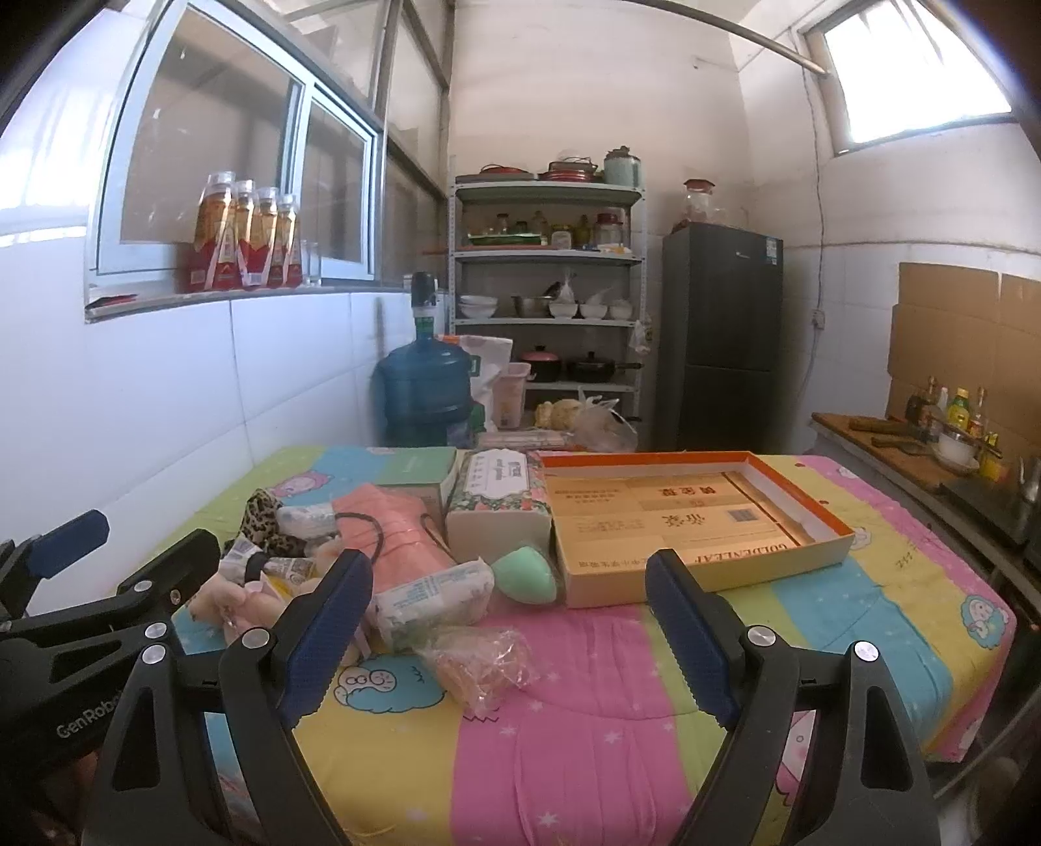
To hold on to the part of the open orange-rimmed cardboard box at <684, 513> with a single half-width crop, which side should I cut away, right or left?

left

Does a leftward nudge carry the dark fridge at <723, 339> toward the centre or away from the centre of the image?

toward the centre

